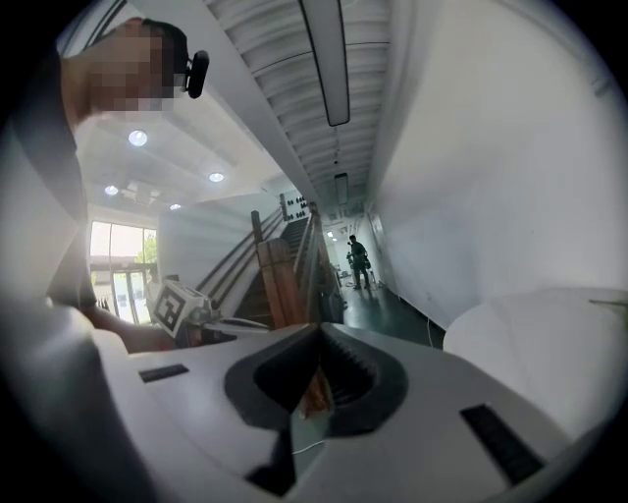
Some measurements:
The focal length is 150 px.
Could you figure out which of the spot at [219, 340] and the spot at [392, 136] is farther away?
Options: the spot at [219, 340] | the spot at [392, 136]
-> the spot at [392, 136]
